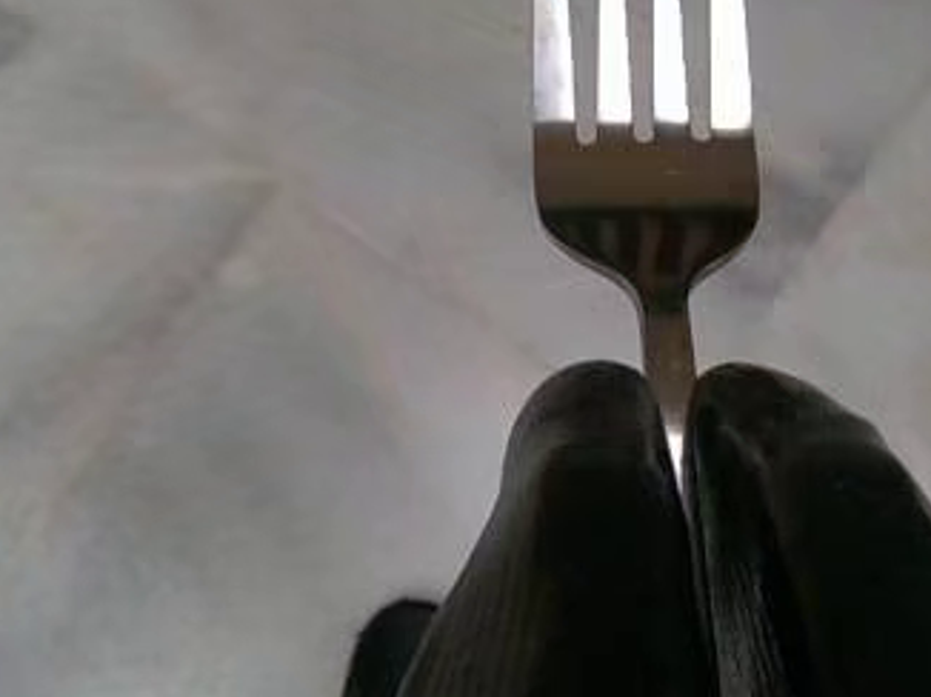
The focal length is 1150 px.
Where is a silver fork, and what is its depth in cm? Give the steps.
Location: (655, 207)
Edges: (535, 156), (752, 140)
Span in the image = sqrt((752 - 535)^2 + (156 - 140)^2) = 218 px
Physical span ≈ 2.3 cm
Distance from the camera = focal length * physical span / span in the image = 1150 * 2.3 / 218 = 12.1 cm
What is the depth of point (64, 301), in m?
0.669
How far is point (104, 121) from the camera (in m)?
0.689
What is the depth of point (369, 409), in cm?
65.7
